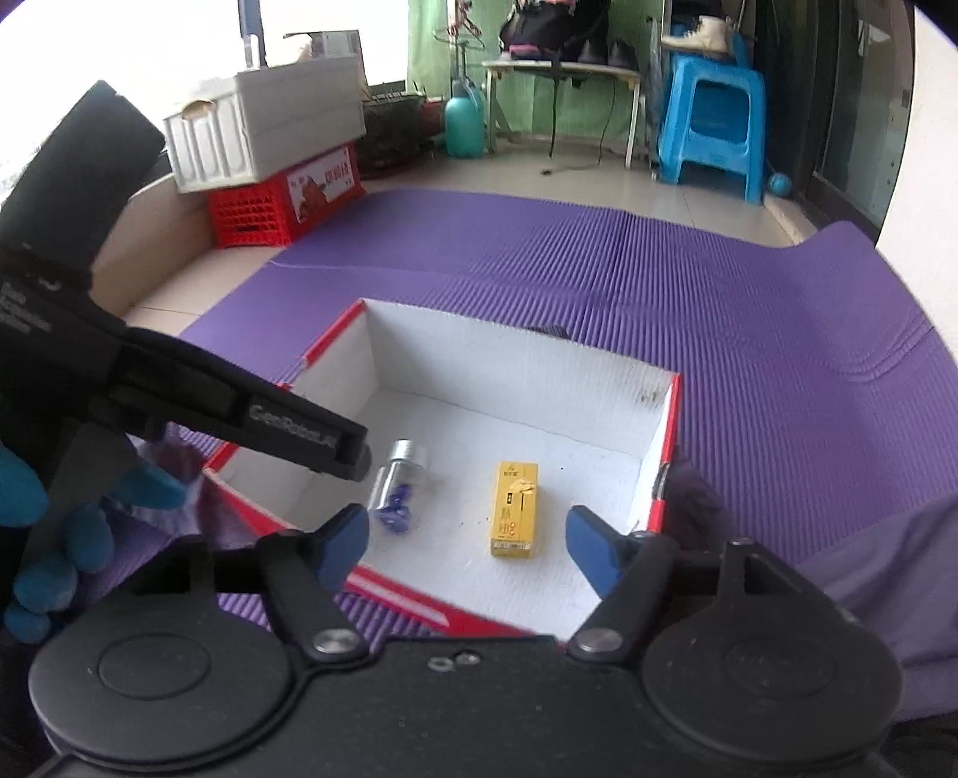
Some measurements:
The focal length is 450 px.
For the small yellow carton at column 515, row 509 versus the red crate at column 282, row 198, the bigger one in real life is the red crate.
Moving the small yellow carton at column 515, row 509 over to the red crate at column 282, row 198 requires a horizontal shift in the frame to the left.
toward the small yellow carton at column 515, row 509, the camera-relative depth direction for the red crate at column 282, row 198: closer
